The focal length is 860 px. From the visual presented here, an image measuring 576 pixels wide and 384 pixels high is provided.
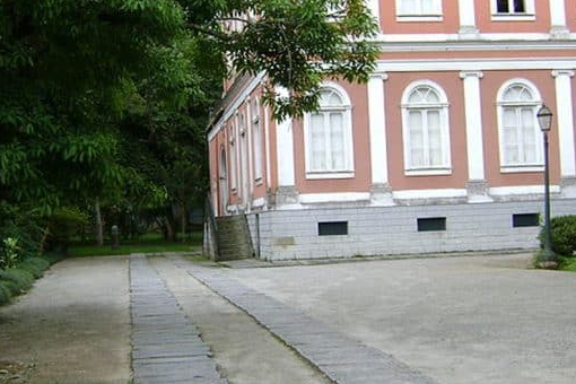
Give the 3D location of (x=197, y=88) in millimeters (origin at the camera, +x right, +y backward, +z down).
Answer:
(-1422, -13372, -1617)

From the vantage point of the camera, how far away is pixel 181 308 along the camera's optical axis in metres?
13.5

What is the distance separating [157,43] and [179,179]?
117 ft

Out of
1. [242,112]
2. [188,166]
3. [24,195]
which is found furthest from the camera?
[188,166]

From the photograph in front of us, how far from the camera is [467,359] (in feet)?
28.1

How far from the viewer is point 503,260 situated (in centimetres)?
2297

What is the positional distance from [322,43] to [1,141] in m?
4.34

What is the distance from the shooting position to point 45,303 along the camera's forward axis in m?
15.3

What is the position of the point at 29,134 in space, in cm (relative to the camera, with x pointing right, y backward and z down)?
(-261, -856, -57)

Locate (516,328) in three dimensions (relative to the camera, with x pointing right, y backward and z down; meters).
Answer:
(2.68, -10.46, 1.59)

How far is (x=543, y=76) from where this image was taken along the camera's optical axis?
2761cm

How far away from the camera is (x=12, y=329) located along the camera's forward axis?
38.3ft

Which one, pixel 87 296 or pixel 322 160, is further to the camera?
pixel 322 160

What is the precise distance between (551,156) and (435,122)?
387cm

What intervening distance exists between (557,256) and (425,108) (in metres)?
8.52

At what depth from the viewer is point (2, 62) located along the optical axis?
8.79 m

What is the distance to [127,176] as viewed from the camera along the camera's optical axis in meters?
9.28

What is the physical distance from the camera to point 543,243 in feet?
65.7

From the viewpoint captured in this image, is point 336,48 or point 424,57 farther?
point 424,57

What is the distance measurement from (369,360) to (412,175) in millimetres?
18446

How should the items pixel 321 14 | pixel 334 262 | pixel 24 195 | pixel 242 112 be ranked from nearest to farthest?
pixel 24 195 < pixel 321 14 < pixel 334 262 < pixel 242 112

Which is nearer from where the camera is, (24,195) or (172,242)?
(24,195)

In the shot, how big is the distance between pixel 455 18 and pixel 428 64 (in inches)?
69.9
